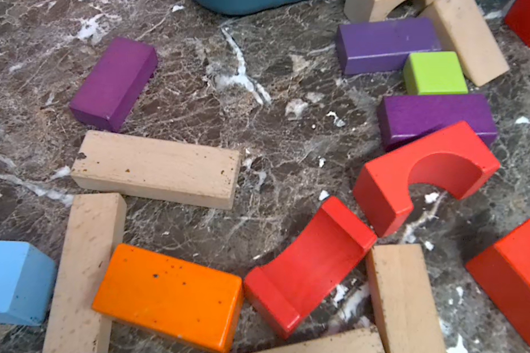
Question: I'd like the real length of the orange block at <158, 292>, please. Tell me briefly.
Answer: About 2.4 inches.

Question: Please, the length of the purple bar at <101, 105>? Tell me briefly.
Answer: It measures roughly 2.4 inches.

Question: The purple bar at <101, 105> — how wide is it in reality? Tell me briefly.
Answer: About 1.3 inches, judging by the image.

